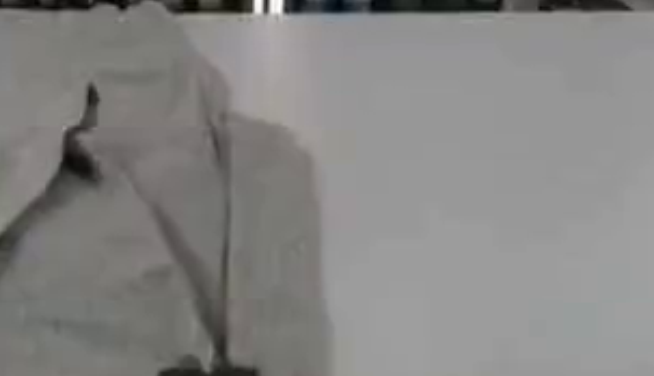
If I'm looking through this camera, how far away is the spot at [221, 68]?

17.5 in

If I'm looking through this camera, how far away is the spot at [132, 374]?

8.7 in

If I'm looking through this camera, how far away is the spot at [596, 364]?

10.2 in

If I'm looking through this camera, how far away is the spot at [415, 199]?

13.2 in

